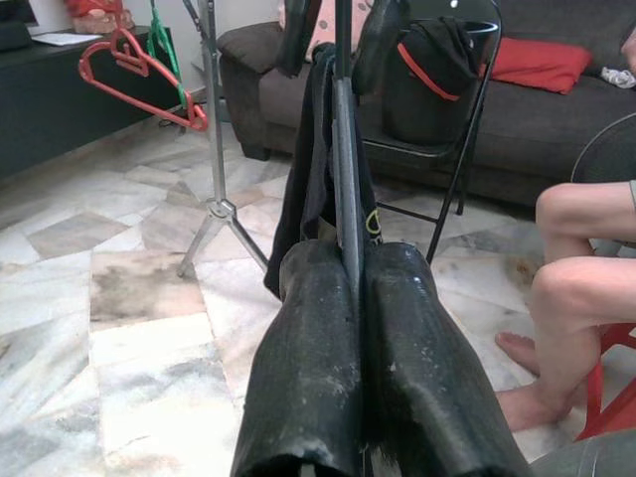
Q: What's the distance to point column 125, row 239 from the camera position?
A. 2.431 m
B. 1.378 m
A: B
Q: Estimate how far from the lens point column 183, row 406 is.
A. 0.897 m
B. 3.894 m
C. 1.869 m
A: A
Q: Tell which is farther away: point column 242, row 332 or point column 263, row 358.
A. point column 242, row 332
B. point column 263, row 358
A: A
